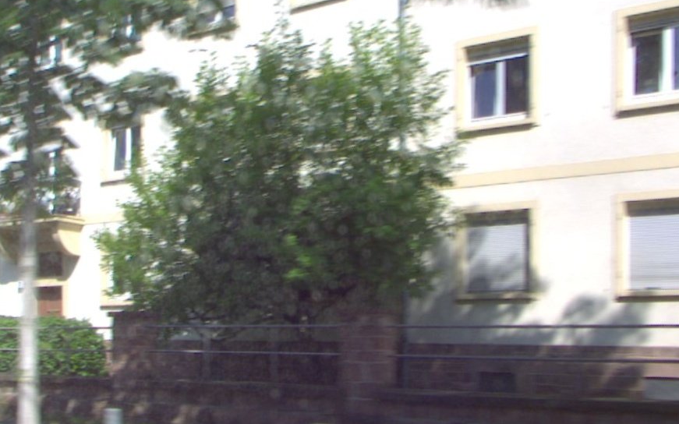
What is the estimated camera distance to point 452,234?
1480 centimetres

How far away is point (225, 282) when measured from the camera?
44.0ft

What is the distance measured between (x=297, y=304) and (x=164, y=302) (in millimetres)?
3698

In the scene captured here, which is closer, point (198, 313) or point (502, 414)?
point (502, 414)

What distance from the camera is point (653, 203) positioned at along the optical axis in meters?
13.5

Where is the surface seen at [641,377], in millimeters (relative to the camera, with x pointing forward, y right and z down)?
(13056, 4957, 2651)

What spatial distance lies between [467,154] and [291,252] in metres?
4.84

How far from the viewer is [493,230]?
1468cm

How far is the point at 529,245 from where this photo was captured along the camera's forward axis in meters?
14.4

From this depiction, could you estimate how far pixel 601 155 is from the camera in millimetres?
13893

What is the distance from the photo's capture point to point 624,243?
13.5m

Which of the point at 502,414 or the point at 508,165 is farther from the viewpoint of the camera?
the point at 508,165

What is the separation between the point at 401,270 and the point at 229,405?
4.01 m

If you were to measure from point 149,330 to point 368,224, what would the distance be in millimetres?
3640

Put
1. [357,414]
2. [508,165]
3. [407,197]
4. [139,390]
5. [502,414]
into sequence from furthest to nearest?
1. [508,165]
2. [407,197]
3. [139,390]
4. [357,414]
5. [502,414]

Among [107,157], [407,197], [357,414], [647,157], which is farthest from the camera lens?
[107,157]

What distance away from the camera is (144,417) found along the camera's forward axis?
9983mm

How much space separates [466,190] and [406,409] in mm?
6969

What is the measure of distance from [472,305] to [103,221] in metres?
9.51

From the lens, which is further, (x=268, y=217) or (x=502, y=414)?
(x=268, y=217)

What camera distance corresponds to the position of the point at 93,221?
18924 millimetres

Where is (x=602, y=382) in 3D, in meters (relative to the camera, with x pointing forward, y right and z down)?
(13.32, 4.42, 2.80)

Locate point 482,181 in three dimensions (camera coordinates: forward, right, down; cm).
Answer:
(1473, 260, -49)
